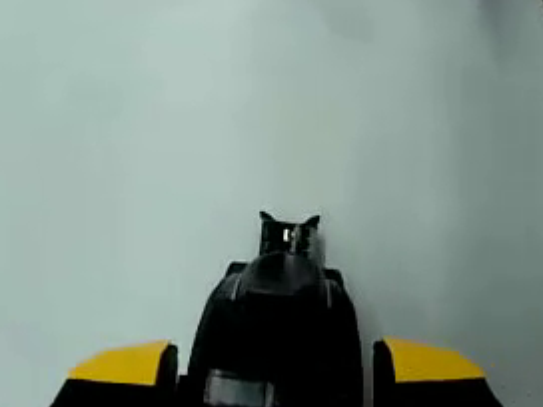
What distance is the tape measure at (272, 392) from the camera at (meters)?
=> 0.083 m
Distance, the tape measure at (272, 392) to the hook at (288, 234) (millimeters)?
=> 106 mm
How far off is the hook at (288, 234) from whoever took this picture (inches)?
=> 7.3 in
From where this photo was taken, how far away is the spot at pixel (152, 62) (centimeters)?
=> 23.0 cm
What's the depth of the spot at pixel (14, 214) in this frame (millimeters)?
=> 202 mm
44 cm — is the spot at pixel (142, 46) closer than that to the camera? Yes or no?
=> yes
